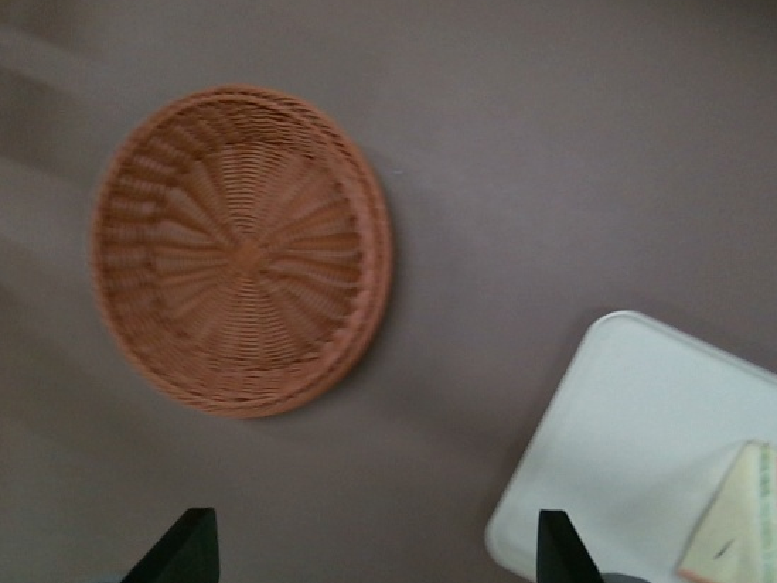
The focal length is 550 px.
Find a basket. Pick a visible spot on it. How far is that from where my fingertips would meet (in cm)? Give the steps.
Where the fingertips would meet: pixel (382, 515), depth ≈ 16.3 cm
Basket: pixel (241, 232), depth ≈ 52.6 cm
Forward = object depth - fingertip depth = 52.6 - 16.3 = 36.3 cm
Right of the fingertips ≈ -16.2 cm
Down from the fingertips ≈ -15.5 cm
Total distance = sqrt(forward^2 + right^2 + down^2) = sqrt(36.3^2 + (-16.2)^2 + (-15.5)^2) = 42.7 cm
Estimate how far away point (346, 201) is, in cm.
50.8
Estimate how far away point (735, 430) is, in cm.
48.2
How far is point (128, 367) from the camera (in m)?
0.572
